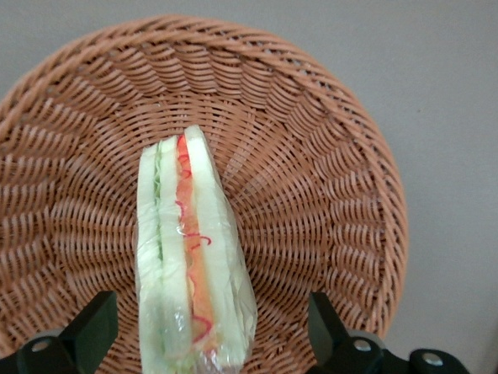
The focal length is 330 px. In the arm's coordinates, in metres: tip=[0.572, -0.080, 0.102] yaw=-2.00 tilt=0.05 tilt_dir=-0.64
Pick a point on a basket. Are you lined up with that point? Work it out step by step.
Basket: pixel (321, 197)
Spot straight below the gripper: (215, 297)
Gap right in the image ~ 0.078 m
Gap up in the image ~ 0.038 m
Image right, in the arm's axes = (cos(yaw), sin(yaw)) = (cos(-2.00), sin(-2.00)) = (-0.416, -0.909)
Image up, in the arm's axes = (-sin(yaw), cos(yaw)) = (0.909, -0.416)
Move = gap right * image right + gap up * image up = 0.078 * (-0.416, -0.909) + 0.038 * (0.909, -0.416) = (0.002, -0.087) m
New position = tip + move = (0.572, -0.080) + (0.002, -0.087) = (0.574, -0.167) m
Length of the move = sqrt(0.002**2 + (-0.087)**2) = 0.087 m
Lined up (within 0.02 m)? 0.087 >= 0.02, so no
